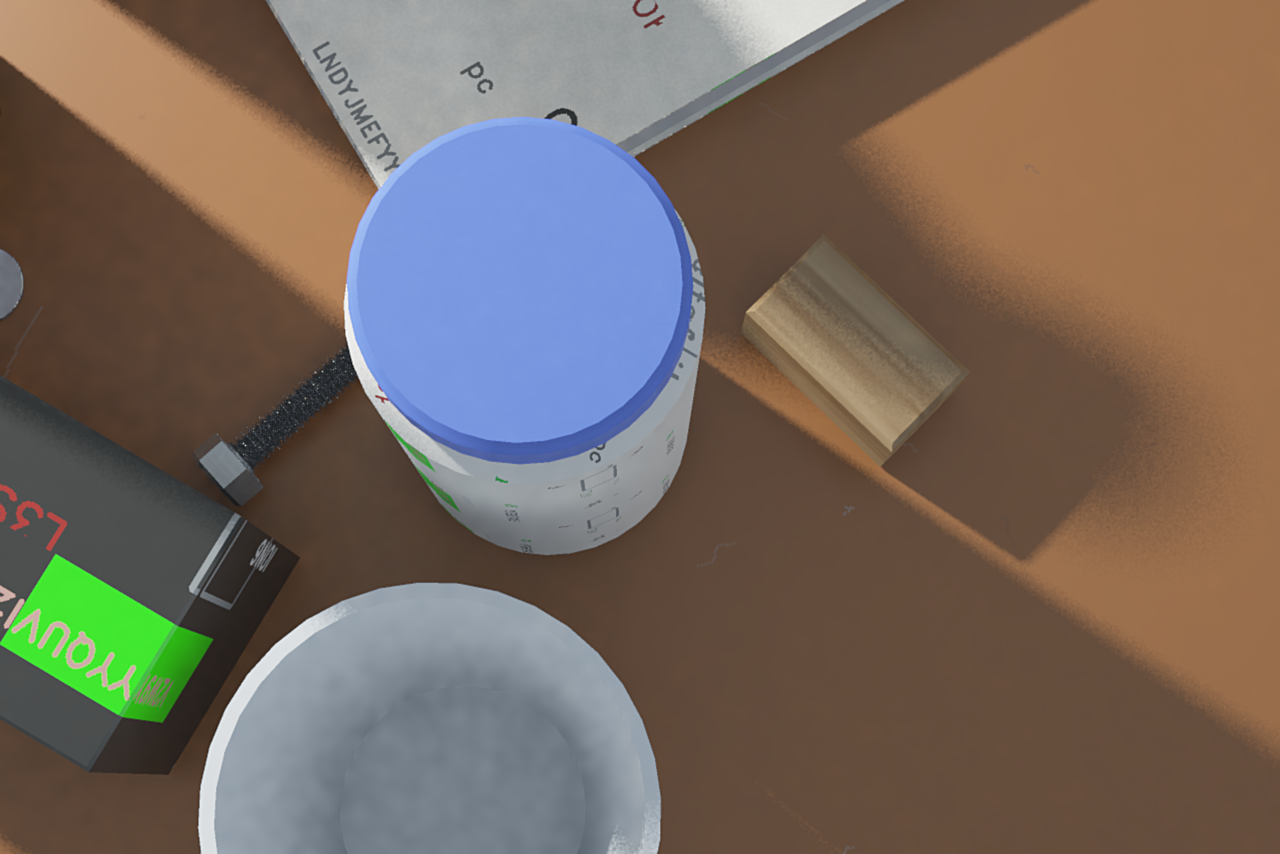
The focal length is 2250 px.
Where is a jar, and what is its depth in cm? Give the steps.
Position in the image: (529, 330)
Edge pixels: (390, 428), (686, 231)
Span in pixels = sqrt((686 - 390)^2 + (428 - 231)^2) = 356 px
Physical span: about 6.6 cm
Distance from the camera = focal length * physical span / span in pixels = 2250 * 6.6 / 356 = 41.7 cm
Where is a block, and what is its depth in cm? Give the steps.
Position in the image: (852, 350)
Edge pixels: (779, 279), (925, 420)
Span in pixels = sqrt((925 - 779)^2 + (420 - 279)^2) = 203 px
Physical span: about 4.8 cm
Distance from the camera = focal length * physical span / span in pixels = 2250 * 4.8 / 203 = 53.2 cm
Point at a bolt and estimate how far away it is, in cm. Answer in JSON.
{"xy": [271, 431], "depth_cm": 53.9}
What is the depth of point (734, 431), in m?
0.551
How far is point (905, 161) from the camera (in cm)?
56.2
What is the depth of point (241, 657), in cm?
54.2
